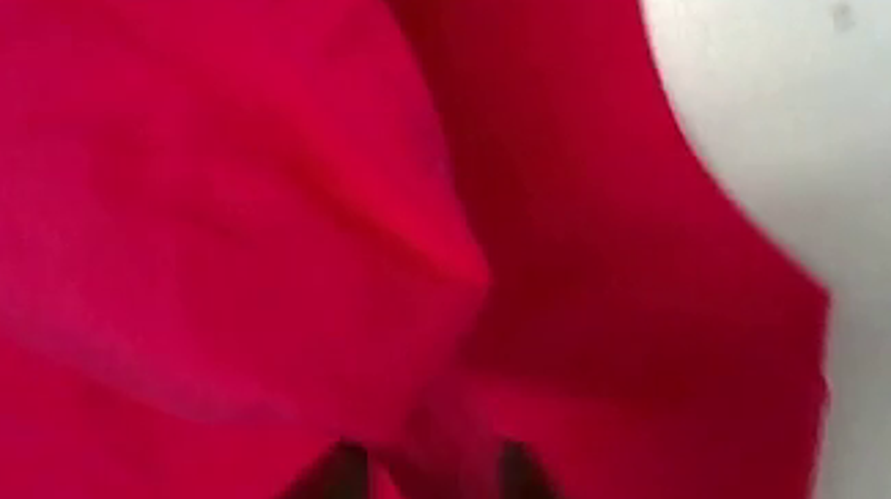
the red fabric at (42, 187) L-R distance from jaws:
10 cm left
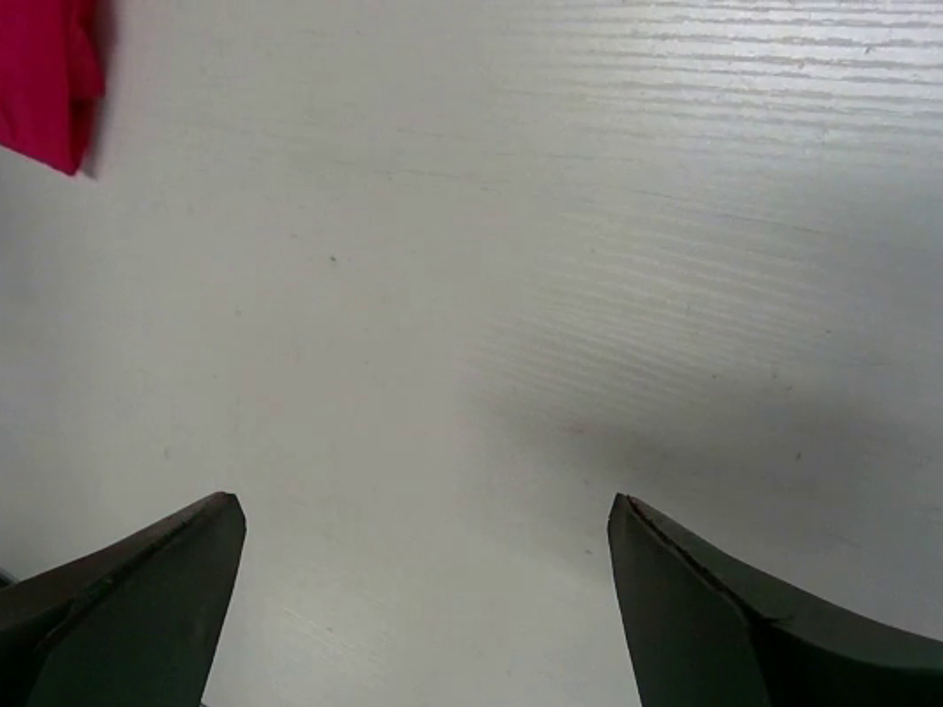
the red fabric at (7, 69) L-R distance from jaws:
21 cm left
